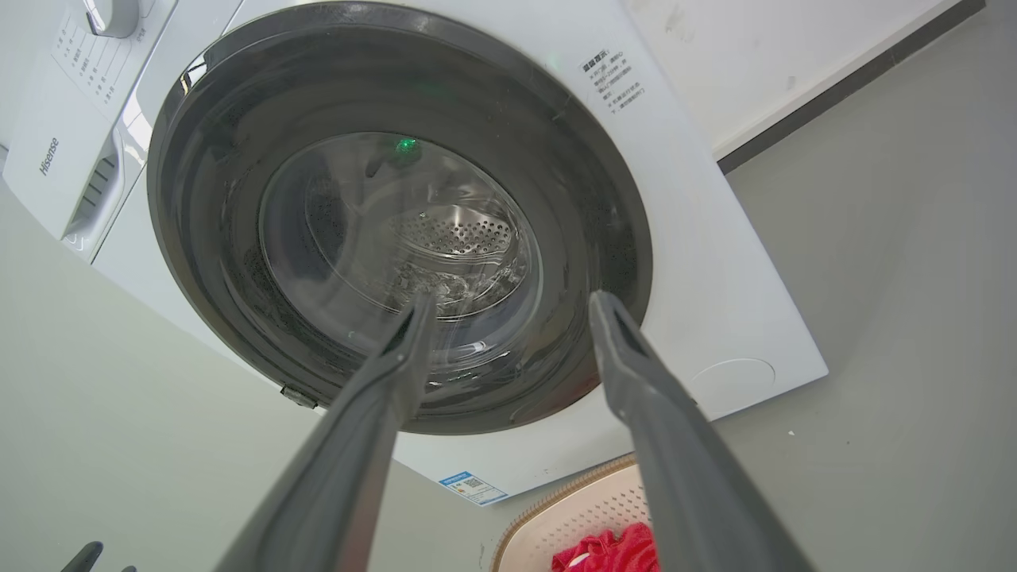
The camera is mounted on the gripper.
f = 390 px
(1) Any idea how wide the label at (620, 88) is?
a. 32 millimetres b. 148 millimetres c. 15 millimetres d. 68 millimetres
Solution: a
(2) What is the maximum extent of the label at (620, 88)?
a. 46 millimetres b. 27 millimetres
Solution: a
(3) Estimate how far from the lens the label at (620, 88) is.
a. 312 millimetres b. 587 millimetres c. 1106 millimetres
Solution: a
